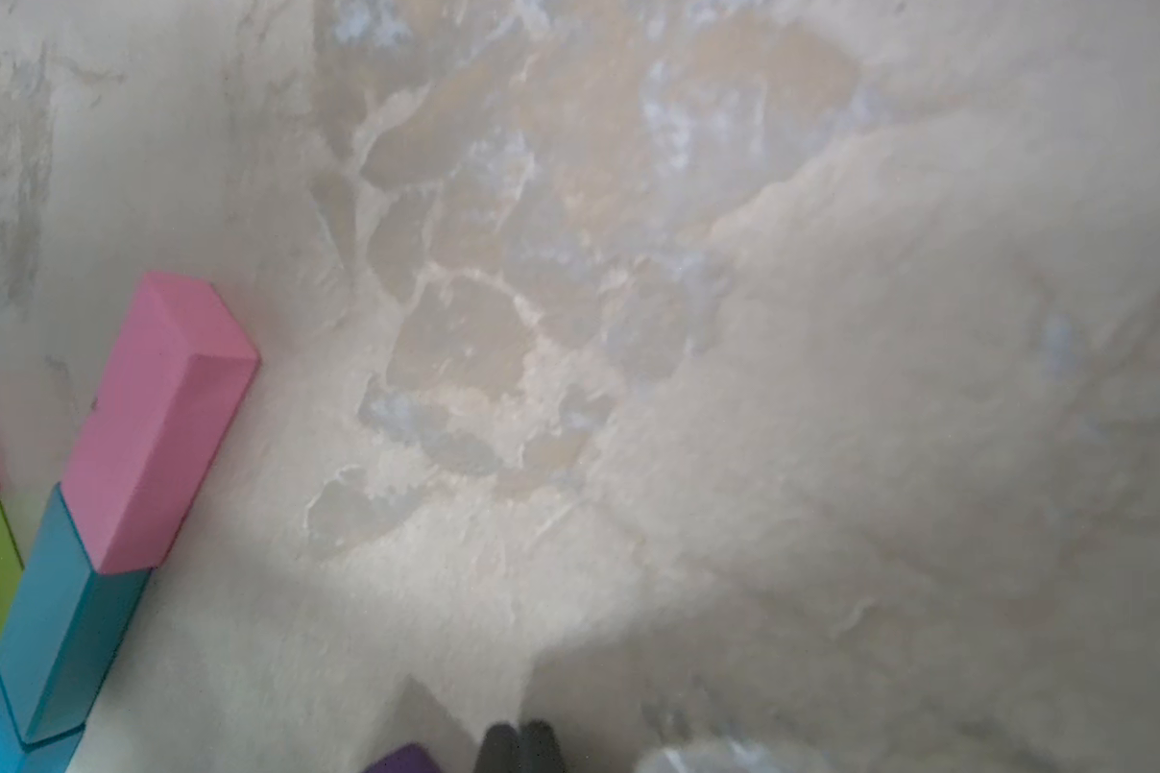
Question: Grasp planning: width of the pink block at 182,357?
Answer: around 1.2 in

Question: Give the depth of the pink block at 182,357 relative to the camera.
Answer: around 5.2 in

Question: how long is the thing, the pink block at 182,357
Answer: around 2.6 in

